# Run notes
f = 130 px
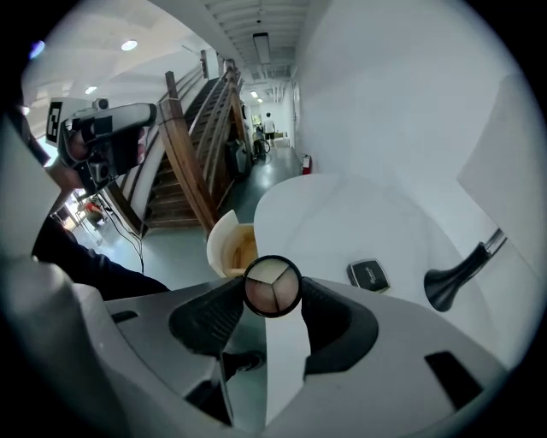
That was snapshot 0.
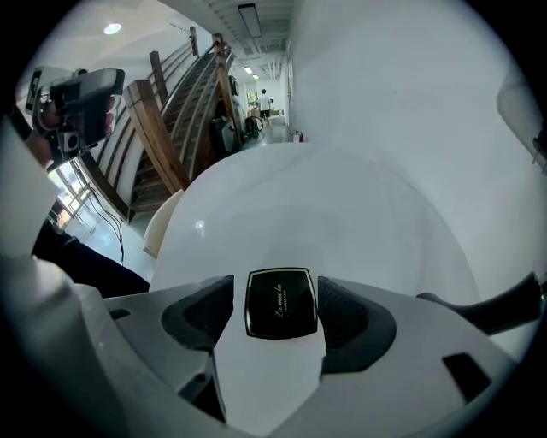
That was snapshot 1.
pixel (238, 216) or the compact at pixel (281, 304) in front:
the compact at pixel (281, 304)
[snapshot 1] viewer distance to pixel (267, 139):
2780 millimeters
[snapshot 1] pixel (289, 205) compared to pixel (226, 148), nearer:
pixel (289, 205)
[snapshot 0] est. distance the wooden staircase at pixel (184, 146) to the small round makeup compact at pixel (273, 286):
1093 millimeters
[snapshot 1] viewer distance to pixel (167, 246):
181 millimeters
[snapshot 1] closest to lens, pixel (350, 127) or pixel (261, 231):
pixel (261, 231)
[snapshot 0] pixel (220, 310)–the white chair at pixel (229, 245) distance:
459 millimeters
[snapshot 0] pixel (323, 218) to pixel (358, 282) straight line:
187 millimeters
